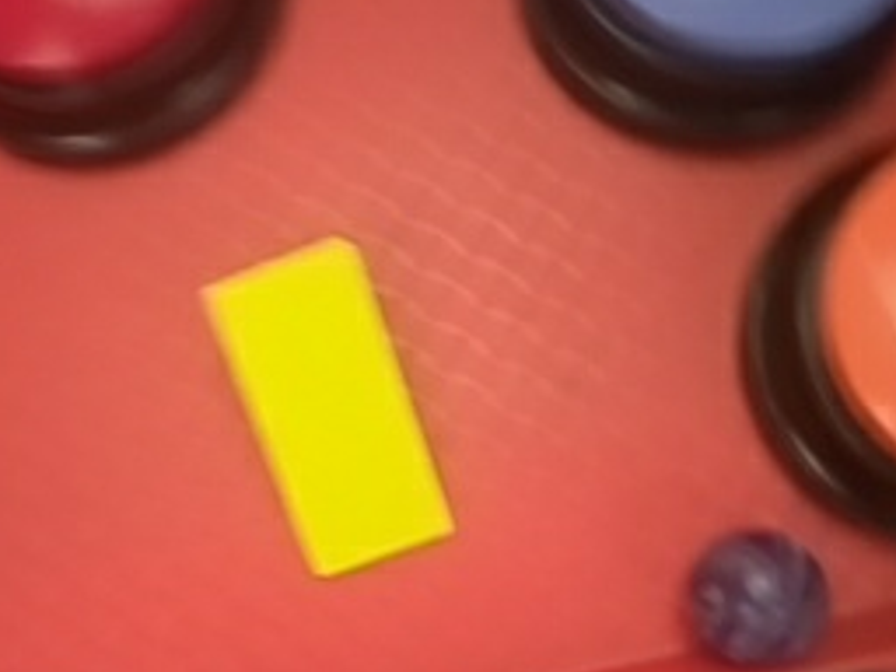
How broad is the purple ball seen at <757, 593>? Measure in millimetres.
Answer:
About 26 mm.
Along the viewing direction, how far away is the purple ball seen at <757, 593>? Measure in millimetres.
Answer:
Maybe 214 mm.
